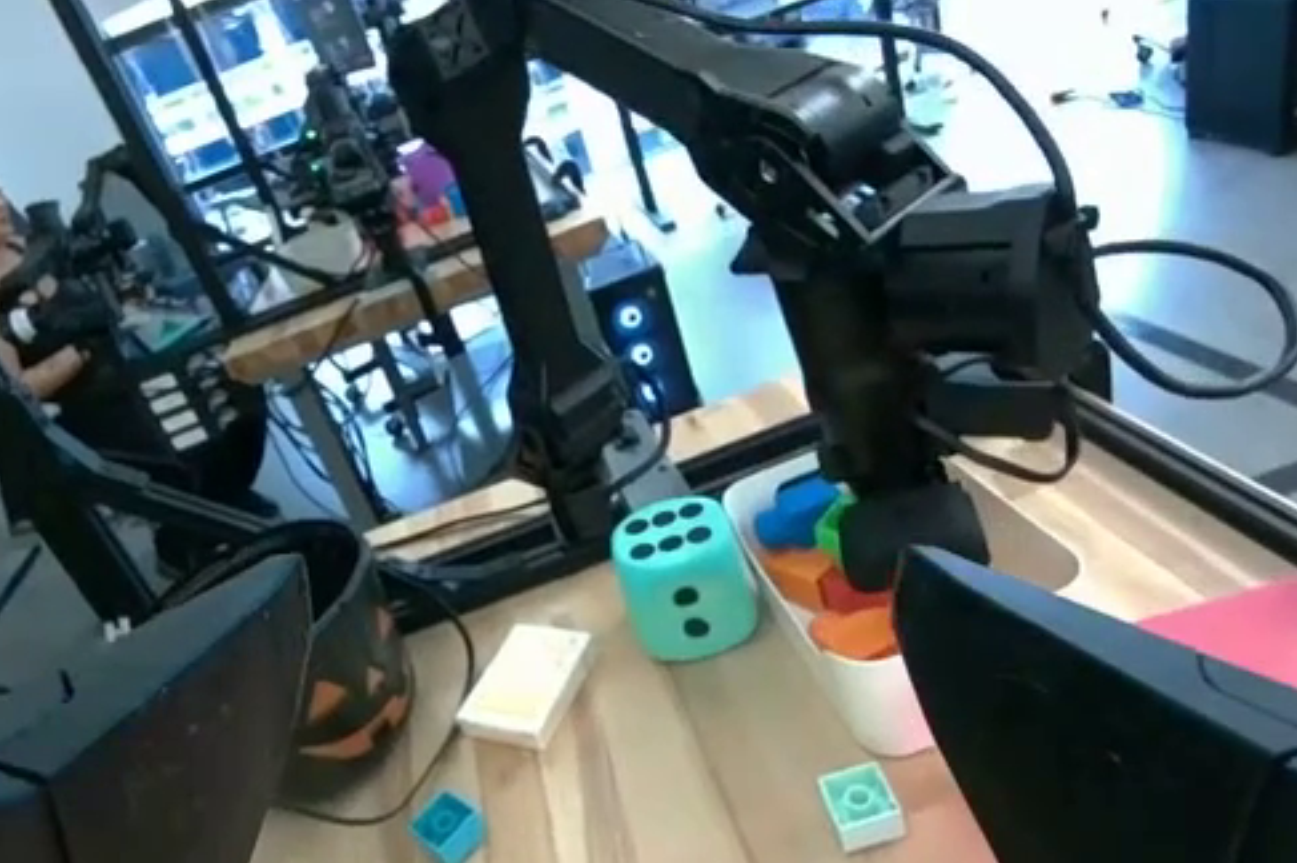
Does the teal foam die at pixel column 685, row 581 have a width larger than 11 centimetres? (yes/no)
No

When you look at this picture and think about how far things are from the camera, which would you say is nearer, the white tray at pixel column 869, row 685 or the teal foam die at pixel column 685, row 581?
The white tray

